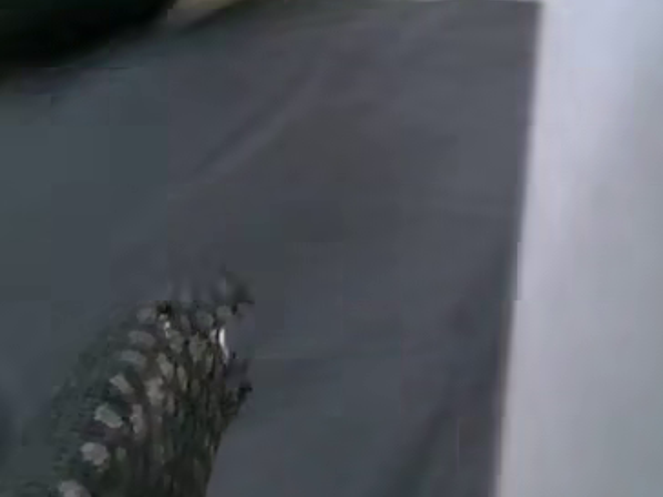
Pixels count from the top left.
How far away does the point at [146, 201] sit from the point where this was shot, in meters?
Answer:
~0.387 m
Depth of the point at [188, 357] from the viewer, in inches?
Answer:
~3.2 in
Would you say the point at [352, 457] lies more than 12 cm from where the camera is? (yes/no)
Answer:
yes
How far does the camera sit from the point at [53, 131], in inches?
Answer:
~17.8 in
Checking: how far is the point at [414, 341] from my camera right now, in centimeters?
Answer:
~29.4 cm
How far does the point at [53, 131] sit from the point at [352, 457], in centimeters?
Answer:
~29.7 cm
